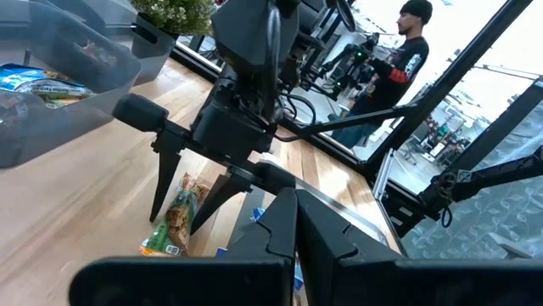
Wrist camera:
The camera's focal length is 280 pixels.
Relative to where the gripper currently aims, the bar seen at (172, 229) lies 10.8 centimeters to the left and 10.3 centimeters down.
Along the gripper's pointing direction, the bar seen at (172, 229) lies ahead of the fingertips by 12.7 centimeters.
